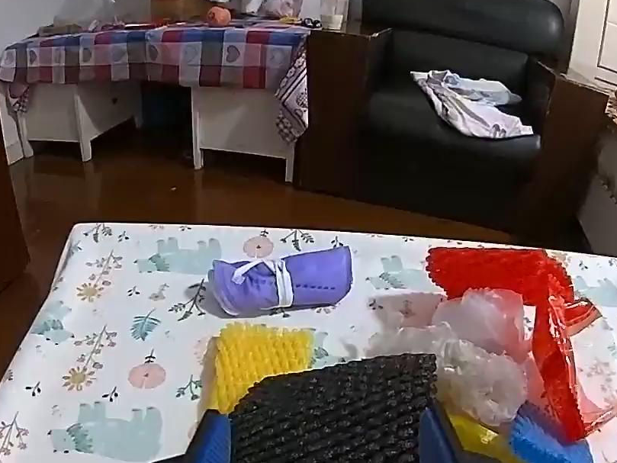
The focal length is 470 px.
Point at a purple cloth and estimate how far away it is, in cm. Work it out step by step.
Pixel: (306, 278)
Endpoints: (210, 290), (351, 273)
Span in the image = √((351 − 210)² + (290 − 273)²) = 142 px
Real span ≈ 9.8 cm
Distance from the camera = focal length × real span / span in the image = 470 × 9.8 / 142 = 32.4 cm
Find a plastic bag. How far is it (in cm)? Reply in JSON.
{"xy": [476, 381], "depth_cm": 21.8}
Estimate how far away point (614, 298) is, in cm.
36.9
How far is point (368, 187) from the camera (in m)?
1.46
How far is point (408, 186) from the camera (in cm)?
141.7
